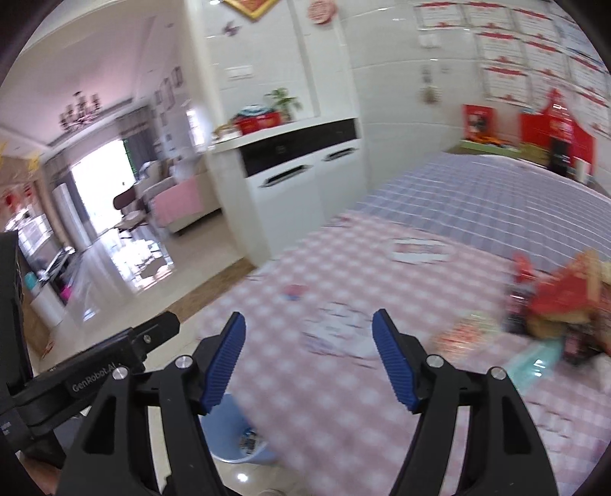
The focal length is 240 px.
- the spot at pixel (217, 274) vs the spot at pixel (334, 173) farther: the spot at pixel (217, 274)
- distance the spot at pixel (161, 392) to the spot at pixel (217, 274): 173 centimetres
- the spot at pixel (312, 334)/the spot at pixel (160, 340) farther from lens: the spot at pixel (312, 334)
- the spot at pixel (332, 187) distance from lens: 138 centimetres
